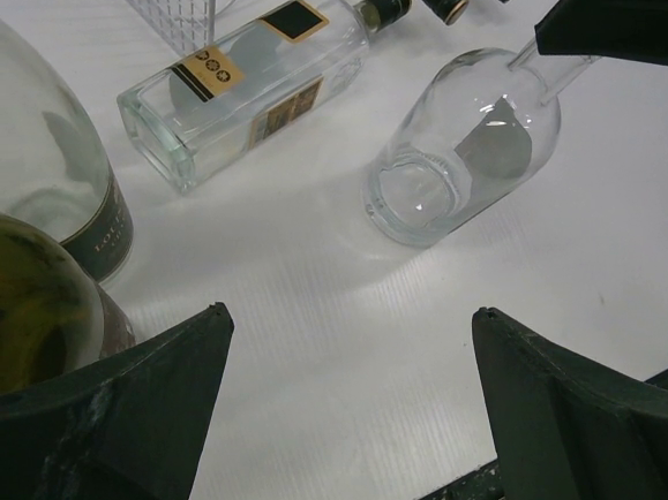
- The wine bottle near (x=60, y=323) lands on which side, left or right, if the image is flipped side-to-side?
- right
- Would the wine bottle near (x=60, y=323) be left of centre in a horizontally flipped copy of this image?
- no
